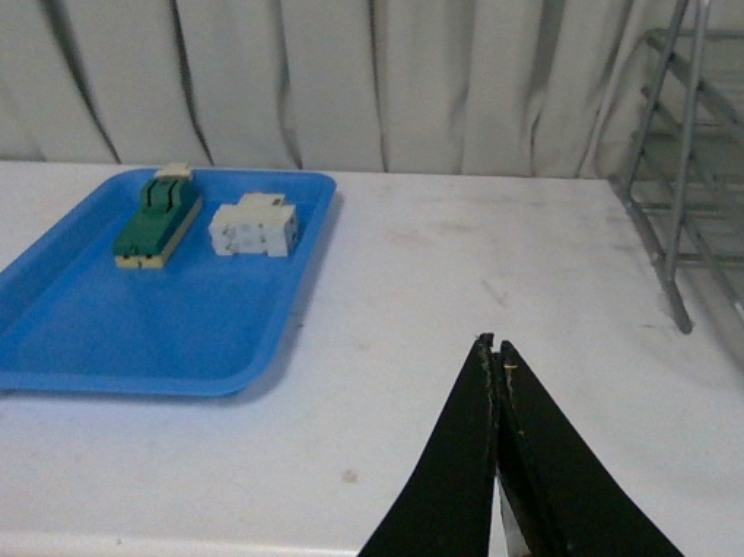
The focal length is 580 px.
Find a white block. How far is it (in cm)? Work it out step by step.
Pixel: (254, 228)
Edge pixels: (210, 225), (298, 225)
Size in the image = 298 − 210 = 88 px
Physical size ≈ 8.4 cm
Depth = focal length × physical size ÷ size in the image = 580 × 8.4 ÷ 88 = 55.4 cm
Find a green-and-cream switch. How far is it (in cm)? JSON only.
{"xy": [159, 225], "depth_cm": 57.2}
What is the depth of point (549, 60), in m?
0.63
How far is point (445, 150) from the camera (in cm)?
70.5
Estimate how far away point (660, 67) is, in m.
0.55
